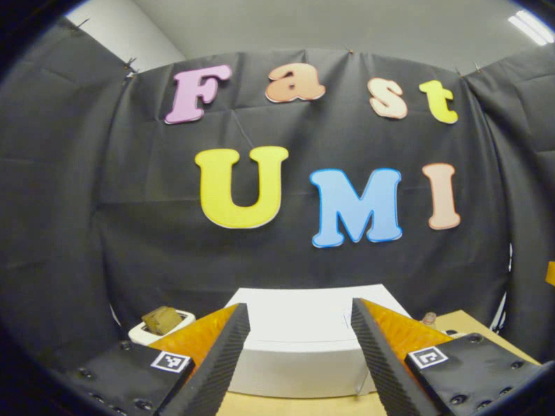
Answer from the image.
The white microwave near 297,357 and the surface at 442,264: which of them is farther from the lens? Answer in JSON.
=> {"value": "surface at 442,264"}
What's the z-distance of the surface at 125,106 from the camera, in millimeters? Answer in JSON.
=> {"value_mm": 806}
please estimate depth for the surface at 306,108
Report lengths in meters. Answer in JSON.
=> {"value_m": 0.833}
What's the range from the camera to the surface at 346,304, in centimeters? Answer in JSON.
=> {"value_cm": 48.2}
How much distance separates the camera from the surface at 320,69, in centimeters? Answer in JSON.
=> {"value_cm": 84.5}
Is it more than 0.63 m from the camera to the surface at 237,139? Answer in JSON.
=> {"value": true}
